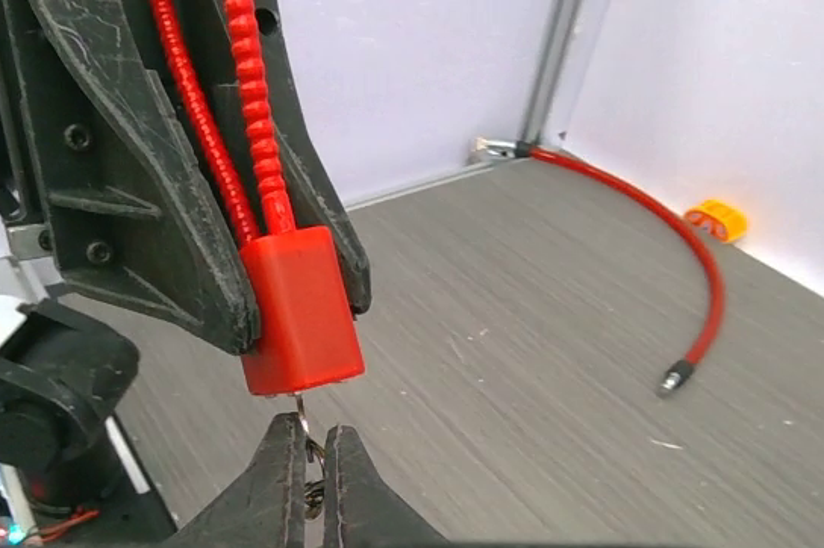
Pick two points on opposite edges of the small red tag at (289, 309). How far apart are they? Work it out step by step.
Actual span ≈ 3.0 cm
Endpoints: (272, 234), (308, 387)
Apparent span = √((308 − 272)² + (387 − 234)²) = 157 px
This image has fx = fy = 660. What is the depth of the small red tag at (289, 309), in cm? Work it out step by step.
Distance = focal length × actual span ÷ apparent span = 660 × 3.0 ÷ 157 = 12.6 cm
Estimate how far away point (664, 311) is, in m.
0.671
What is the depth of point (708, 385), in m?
0.595
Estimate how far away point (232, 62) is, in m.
0.160
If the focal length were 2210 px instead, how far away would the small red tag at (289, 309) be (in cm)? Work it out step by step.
Distance = focal length × actual span ÷ apparent span = 2210 × 3.0 ÷ 157 = 42.2 cm
